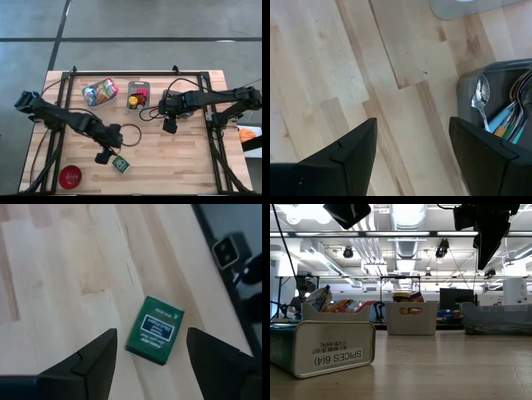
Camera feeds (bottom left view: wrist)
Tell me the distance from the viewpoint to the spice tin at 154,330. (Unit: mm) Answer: 251 mm
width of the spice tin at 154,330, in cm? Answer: 5.9 cm
